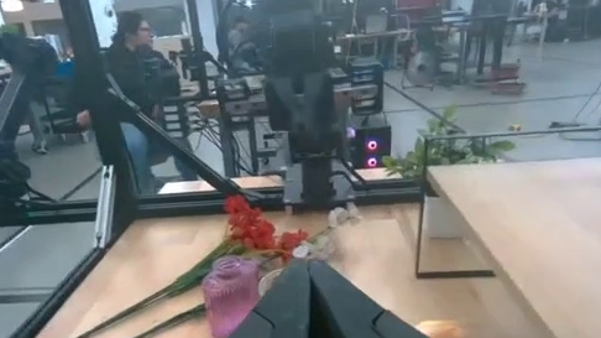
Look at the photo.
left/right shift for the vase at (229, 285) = 5 cm to the left
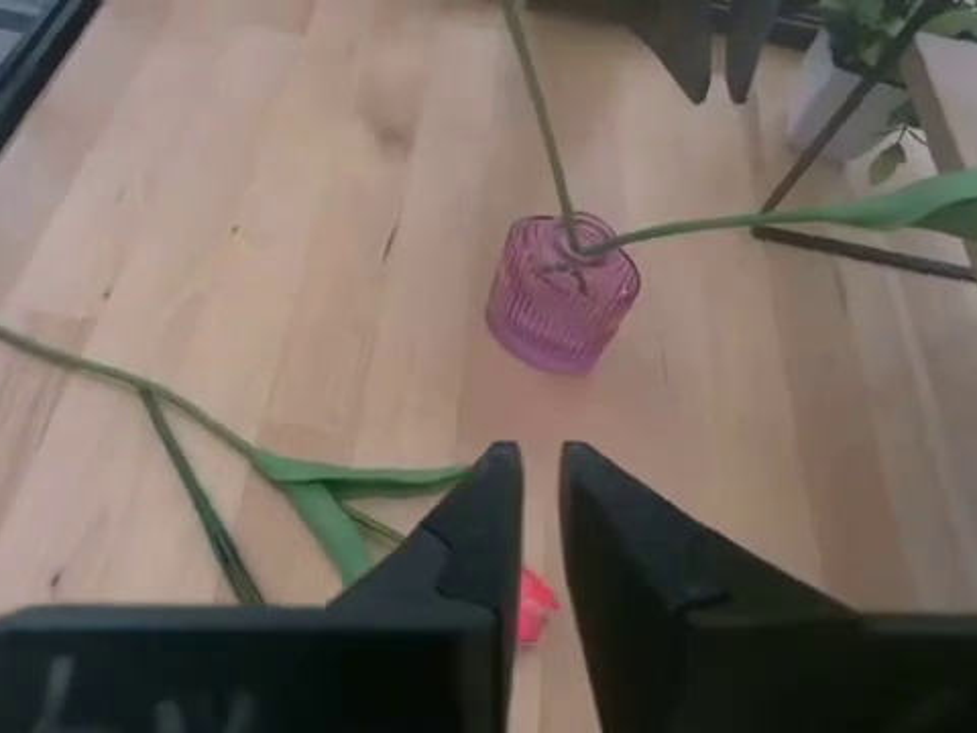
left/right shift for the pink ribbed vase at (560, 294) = 3 cm to the right
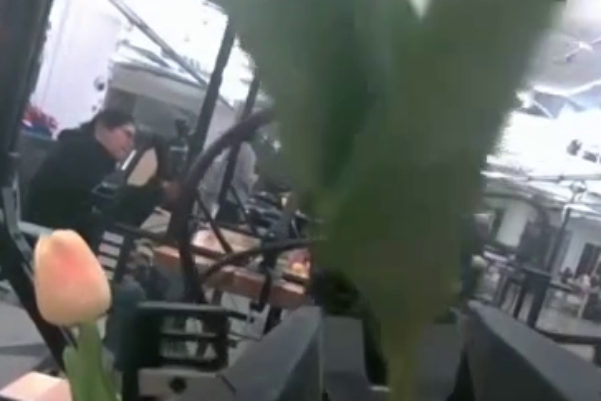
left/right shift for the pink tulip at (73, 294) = 14 cm to the left
